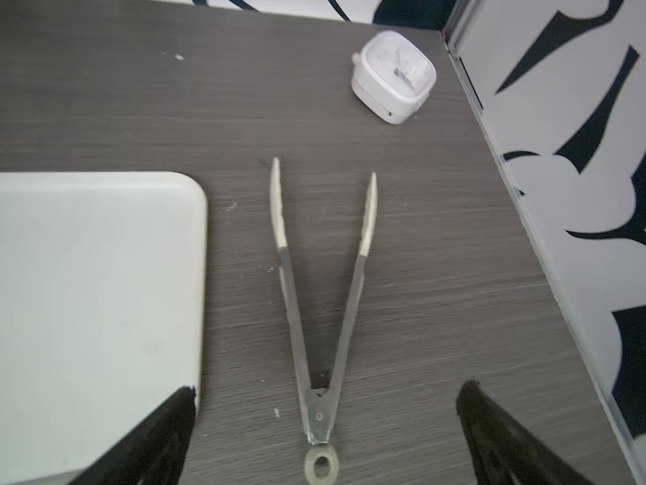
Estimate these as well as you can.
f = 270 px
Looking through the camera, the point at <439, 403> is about 22.5 centimeters away.
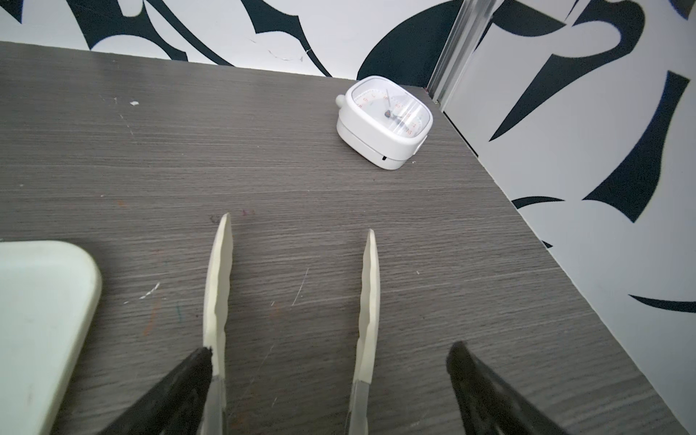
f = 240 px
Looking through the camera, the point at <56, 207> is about 17.2 centimeters away.
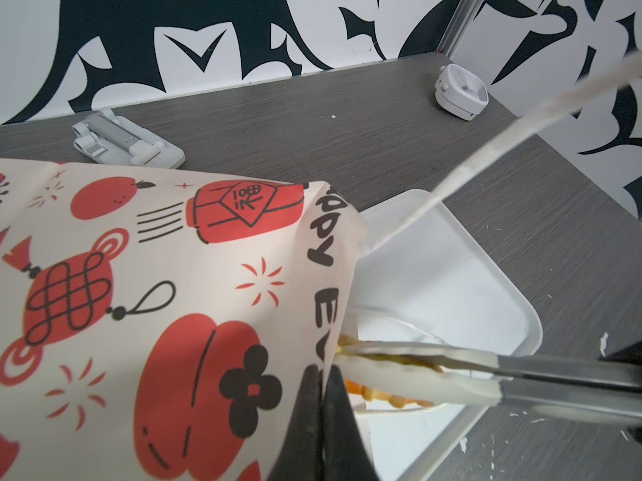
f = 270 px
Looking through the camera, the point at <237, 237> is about 14.9 centimeters away.
